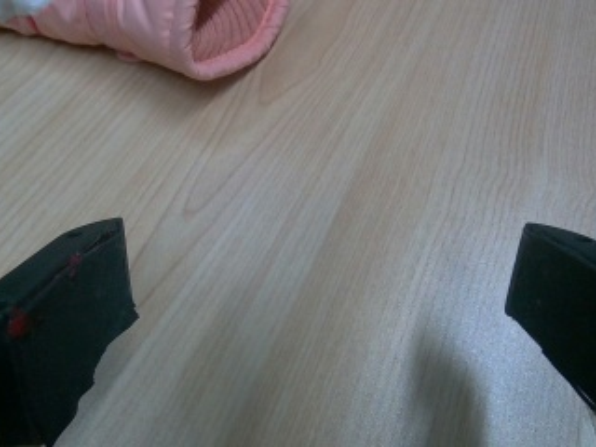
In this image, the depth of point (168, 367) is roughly 0.110 m.
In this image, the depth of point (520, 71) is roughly 0.175 m.
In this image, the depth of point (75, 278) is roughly 0.071 m.
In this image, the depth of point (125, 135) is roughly 0.158 m.
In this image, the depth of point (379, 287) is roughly 0.122 m.
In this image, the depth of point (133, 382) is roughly 0.108 m.
